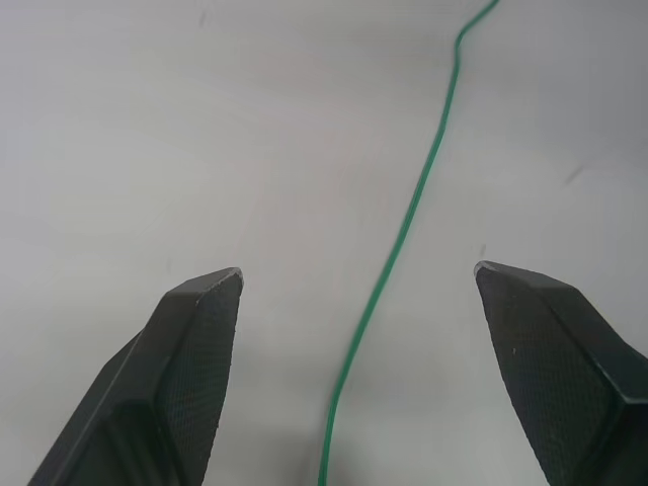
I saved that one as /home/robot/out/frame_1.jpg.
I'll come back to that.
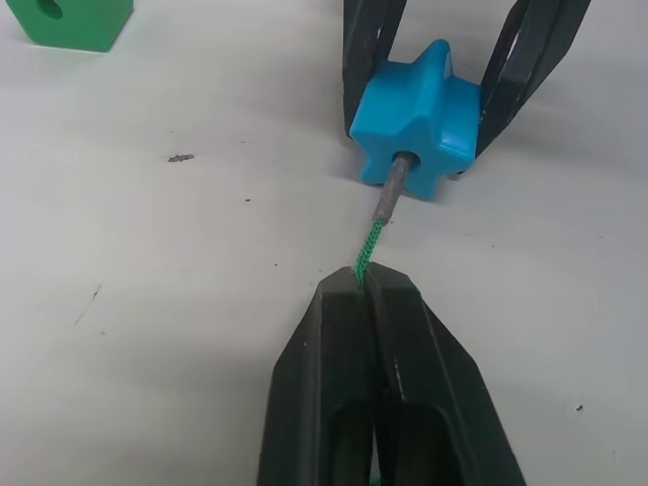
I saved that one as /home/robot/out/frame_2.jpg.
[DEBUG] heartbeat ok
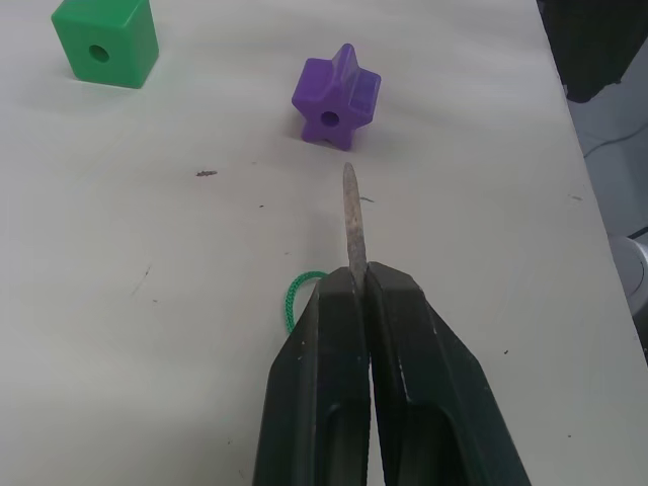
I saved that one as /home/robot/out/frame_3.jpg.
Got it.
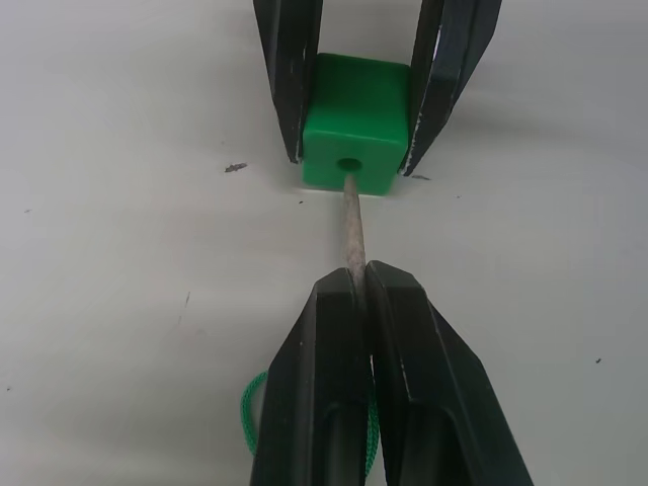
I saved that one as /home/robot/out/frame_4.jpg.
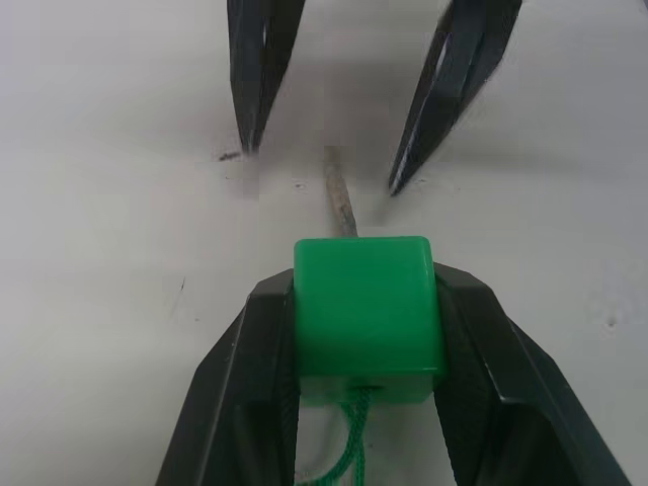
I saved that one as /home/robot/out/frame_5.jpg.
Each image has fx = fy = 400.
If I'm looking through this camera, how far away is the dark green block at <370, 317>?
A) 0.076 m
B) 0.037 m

A

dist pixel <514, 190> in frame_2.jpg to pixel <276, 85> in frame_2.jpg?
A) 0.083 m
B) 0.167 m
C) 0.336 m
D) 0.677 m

A

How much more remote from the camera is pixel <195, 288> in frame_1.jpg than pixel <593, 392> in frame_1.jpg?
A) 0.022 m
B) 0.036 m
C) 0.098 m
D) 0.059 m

A

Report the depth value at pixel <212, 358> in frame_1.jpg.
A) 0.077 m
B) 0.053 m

A

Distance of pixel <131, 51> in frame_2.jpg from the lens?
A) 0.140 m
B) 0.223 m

A

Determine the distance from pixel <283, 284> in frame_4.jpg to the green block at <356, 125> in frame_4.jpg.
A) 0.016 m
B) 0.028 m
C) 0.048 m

C

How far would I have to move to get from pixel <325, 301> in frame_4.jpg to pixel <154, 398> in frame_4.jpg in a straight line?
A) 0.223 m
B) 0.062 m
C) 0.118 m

B

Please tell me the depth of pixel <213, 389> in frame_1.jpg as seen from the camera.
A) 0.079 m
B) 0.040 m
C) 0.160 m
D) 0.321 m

A

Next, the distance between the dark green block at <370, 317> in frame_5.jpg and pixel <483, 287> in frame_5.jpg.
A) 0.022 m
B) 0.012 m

A

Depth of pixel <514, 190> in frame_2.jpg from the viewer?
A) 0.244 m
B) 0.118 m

B

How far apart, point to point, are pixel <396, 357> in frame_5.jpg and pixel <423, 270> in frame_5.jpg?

0.018 m

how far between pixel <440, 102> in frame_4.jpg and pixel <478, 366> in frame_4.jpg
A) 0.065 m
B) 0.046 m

A

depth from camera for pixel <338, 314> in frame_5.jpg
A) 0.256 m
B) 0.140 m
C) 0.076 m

C

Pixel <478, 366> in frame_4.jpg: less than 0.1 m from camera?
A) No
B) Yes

B

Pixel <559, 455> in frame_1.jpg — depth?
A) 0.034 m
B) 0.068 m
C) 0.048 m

B

